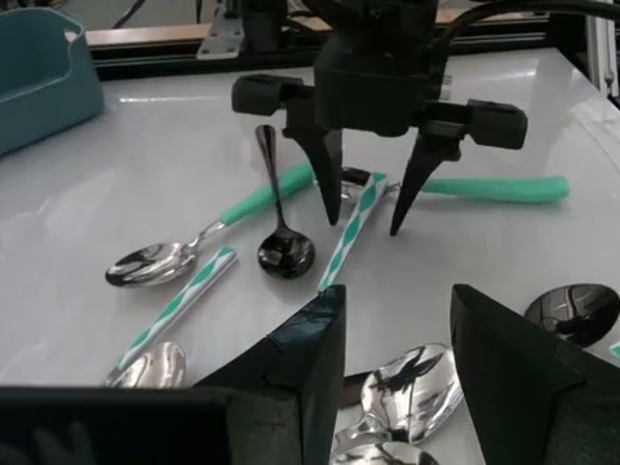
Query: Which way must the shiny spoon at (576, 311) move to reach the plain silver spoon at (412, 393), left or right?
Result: Left
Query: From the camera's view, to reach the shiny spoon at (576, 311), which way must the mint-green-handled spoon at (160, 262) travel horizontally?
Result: Right
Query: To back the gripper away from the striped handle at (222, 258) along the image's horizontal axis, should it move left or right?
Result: Right
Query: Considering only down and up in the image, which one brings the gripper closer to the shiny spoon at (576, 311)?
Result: Down
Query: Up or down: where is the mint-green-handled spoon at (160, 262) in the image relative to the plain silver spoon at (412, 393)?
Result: Up
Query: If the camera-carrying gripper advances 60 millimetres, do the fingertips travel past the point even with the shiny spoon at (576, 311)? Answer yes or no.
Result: No
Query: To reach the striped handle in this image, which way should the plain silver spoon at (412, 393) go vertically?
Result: Up
